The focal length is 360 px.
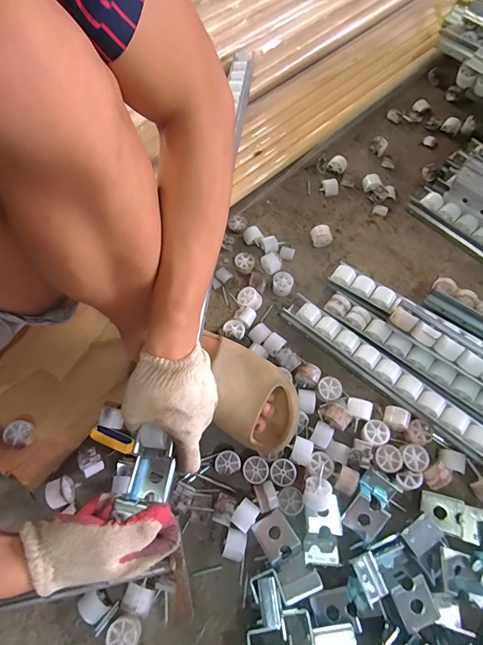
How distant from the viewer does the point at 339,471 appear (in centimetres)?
50.5

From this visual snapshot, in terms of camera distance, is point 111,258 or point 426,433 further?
point 426,433

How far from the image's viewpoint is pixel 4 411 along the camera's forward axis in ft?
1.712

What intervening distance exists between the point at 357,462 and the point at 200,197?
40.3cm

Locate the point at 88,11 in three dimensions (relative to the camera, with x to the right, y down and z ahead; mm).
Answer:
(-84, -170, 196)

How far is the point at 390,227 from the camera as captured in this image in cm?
70.2

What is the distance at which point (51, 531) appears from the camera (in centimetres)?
31.0

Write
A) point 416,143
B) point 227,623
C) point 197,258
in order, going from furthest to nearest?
point 416,143, point 227,623, point 197,258

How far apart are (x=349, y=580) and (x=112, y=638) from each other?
11.47 inches

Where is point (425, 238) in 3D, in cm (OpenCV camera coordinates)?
(35.0, -16.0, 69.6)

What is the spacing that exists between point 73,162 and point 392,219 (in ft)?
2.113

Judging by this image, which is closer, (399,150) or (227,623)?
(227,623)

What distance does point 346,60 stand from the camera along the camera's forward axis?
0.888 meters

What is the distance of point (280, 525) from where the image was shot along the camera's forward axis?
471 millimetres

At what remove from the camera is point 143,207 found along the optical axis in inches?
10.75

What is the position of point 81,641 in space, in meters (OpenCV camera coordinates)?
(-0.192, 0.382, 0.435)

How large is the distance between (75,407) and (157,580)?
0.255 metres

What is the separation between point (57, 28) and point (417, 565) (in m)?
0.620

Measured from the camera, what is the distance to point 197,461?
1.283ft

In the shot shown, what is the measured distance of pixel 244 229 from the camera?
2.197 feet

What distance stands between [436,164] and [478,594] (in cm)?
73.0

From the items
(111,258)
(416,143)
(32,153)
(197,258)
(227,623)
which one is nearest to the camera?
(32,153)

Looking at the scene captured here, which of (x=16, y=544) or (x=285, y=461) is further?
(x=285, y=461)
